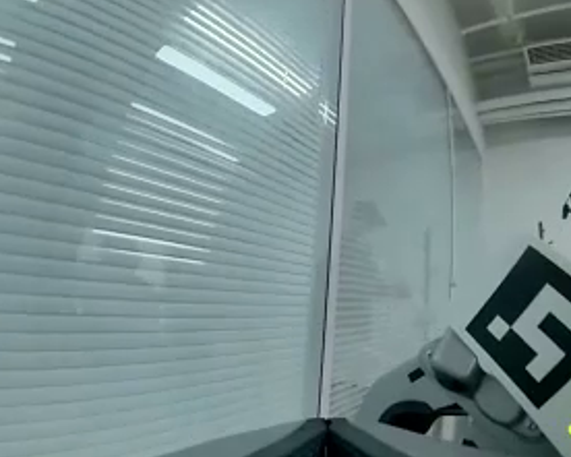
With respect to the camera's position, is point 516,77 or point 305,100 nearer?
point 305,100

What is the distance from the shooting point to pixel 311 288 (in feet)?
2.239

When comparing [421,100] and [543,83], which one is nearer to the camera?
[421,100]

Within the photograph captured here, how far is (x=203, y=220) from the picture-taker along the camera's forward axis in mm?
511

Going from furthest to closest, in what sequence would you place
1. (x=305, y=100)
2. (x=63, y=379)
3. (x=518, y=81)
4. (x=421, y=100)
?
(x=518, y=81)
(x=421, y=100)
(x=305, y=100)
(x=63, y=379)

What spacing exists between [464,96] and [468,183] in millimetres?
688

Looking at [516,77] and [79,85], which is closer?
[79,85]

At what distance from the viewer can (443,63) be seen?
1.636 meters

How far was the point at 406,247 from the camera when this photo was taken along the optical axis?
103.5 cm

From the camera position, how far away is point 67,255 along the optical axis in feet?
1.190

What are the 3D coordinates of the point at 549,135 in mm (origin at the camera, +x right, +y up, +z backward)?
(2377, 936, -2259)

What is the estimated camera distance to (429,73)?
1443 millimetres

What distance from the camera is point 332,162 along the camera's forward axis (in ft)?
2.473

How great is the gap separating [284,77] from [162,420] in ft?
2.272

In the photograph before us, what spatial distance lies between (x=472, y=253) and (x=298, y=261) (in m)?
1.733

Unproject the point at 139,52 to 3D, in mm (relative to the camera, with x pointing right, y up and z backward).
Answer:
(-227, 272, -443)

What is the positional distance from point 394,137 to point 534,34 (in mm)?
2495

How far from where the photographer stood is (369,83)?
3.029 feet

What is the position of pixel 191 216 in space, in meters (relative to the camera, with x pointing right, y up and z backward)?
(-0.149, 0.021, -0.495)

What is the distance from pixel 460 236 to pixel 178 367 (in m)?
1.683

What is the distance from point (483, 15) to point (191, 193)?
294.8cm

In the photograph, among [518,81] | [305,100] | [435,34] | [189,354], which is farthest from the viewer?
[518,81]

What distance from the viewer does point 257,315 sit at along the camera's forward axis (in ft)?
1.871
